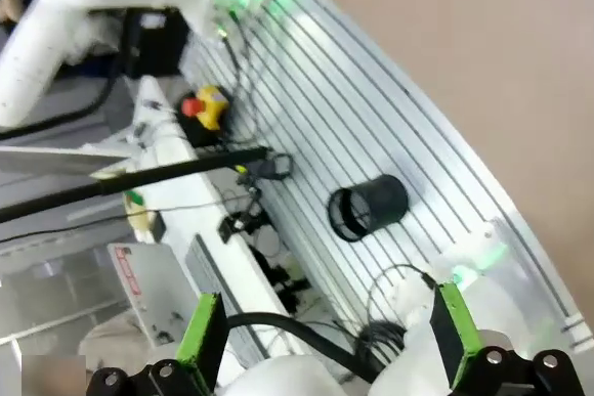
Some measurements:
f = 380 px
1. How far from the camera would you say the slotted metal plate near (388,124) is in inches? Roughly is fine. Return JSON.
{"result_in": 22}
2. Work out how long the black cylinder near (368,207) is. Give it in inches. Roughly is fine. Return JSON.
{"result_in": 5}
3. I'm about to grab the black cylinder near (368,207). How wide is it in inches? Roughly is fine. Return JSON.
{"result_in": 3}
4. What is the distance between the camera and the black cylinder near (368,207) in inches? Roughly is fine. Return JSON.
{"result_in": 20}
